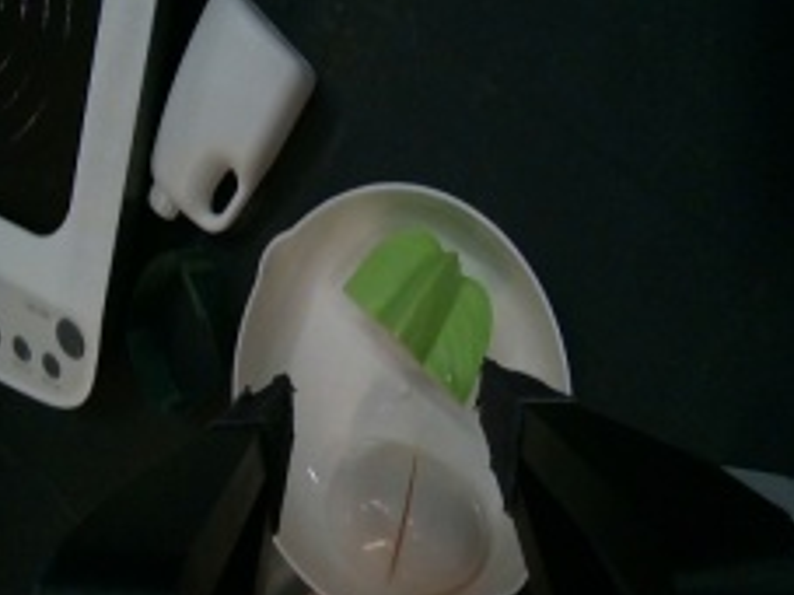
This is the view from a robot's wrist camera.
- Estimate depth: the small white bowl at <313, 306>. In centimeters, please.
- 21.4 cm.
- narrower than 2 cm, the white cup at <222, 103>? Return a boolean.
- False
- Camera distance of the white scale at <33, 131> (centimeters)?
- The white scale at <33, 131> sits about 20.8 cm away.
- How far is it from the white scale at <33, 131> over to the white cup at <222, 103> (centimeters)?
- That's roughly 7.6 cm.
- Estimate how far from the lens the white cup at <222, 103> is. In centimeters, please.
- It's about 19.7 cm away.
